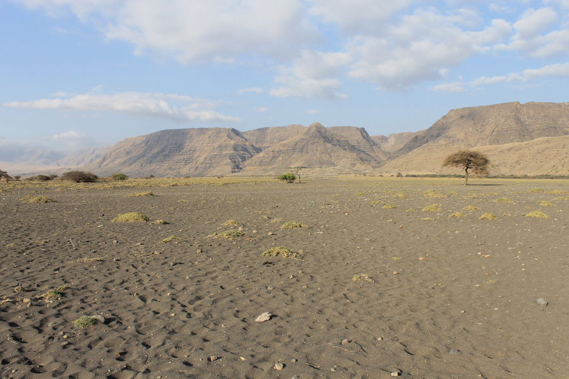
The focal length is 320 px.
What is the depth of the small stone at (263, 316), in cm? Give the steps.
Edge pixels: (254, 320), (271, 315)
Physical span ≈ 30.9 cm
Apparent span = √((271 - 254)² + (320 - 315)²) = 18 px
Depth = focal length × physical span / apparent span = 320 × 30.9 / 18 = 549.3 cm
